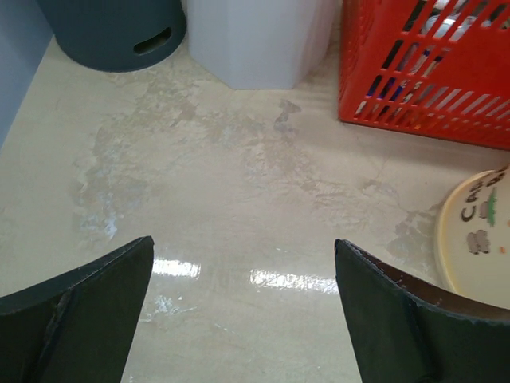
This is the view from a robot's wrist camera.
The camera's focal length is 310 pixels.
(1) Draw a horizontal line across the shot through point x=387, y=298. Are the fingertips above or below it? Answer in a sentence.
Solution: In the shot, the fingertips are above point x=387, y=298.
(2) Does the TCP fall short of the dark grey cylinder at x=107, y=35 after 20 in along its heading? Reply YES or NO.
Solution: NO.
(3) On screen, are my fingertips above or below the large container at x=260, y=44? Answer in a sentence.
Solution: The fingertips appear below the large container at x=260, y=44 in the image.
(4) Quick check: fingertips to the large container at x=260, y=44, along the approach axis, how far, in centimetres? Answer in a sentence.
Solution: Counting only the direction the gripper points, the large container at x=260, y=44 is ahead of the jaw tips by 30.6 cm.
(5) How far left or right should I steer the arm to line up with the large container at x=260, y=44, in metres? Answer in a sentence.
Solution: Centering the tool tip on the large container at x=260, y=44 calls for a sideways translation of 0.011 m to the right.
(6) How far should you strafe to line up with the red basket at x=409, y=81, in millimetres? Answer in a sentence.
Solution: Seen from the wrist camera, the red basket at x=409, y=81 is offset from the fingertips by 173 mm to the right.
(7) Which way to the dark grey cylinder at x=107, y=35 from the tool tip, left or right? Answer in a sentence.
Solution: To grasp the dark grey cylinder at x=107, y=35, the jaws have to slide left.
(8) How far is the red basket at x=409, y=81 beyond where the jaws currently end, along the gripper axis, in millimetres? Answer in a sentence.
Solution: Along the tool axis, the red basket at x=409, y=81 sits beyond the tool tip by 232 mm.
